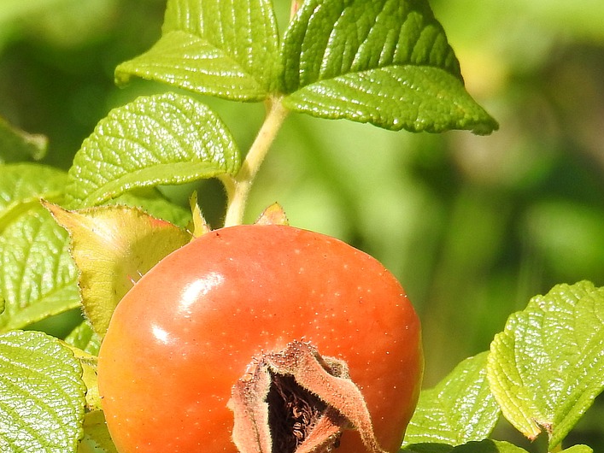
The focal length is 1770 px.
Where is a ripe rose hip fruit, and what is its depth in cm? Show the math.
Location: (220, 343)
Edges: (106, 415), (414, 313)
Apparent size = sqrt((414 - 106)^2 + (415 - 313)^2) = 324 px
Actual size: about 2.4 cm
Depth = focal length * actual size / apparent size = 1770 * 2.4 / 324 = 13.1 cm
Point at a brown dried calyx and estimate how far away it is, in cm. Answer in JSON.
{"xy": [290, 438], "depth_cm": 13.5}
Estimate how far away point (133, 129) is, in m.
0.158
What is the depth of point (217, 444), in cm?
13.2
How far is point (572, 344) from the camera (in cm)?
15.4
